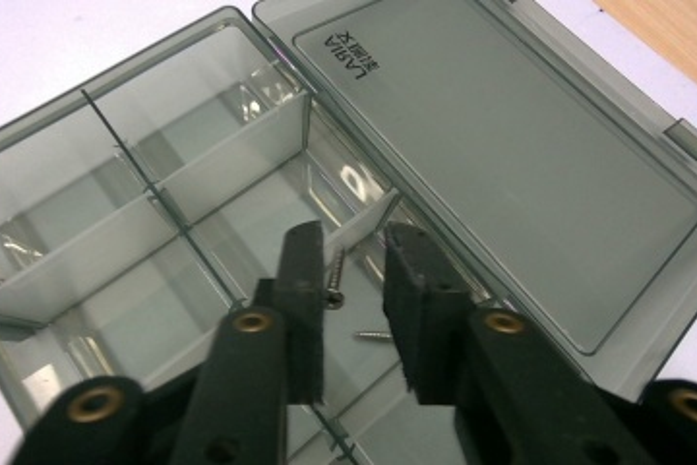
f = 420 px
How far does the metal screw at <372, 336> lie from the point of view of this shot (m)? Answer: 0.161
